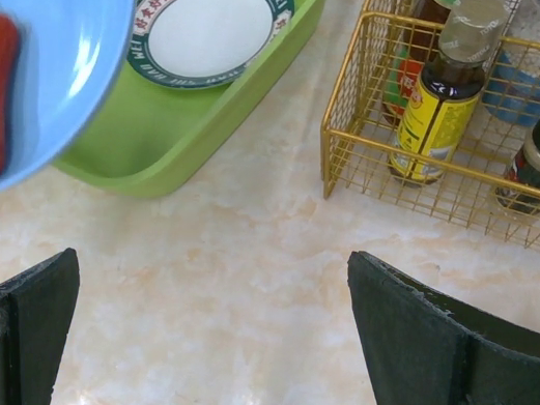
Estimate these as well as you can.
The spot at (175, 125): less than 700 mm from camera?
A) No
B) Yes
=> B
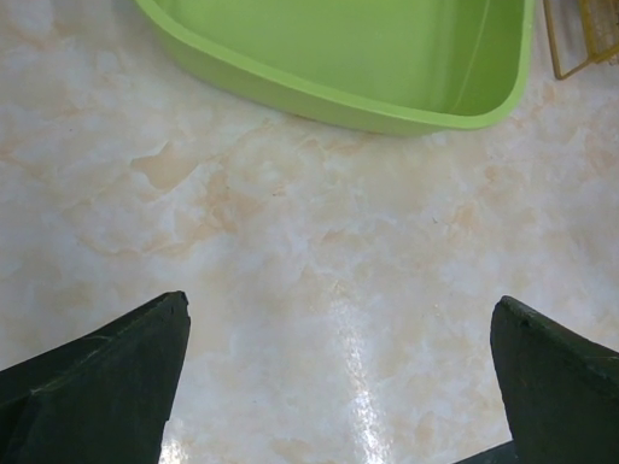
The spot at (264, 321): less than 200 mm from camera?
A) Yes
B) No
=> B
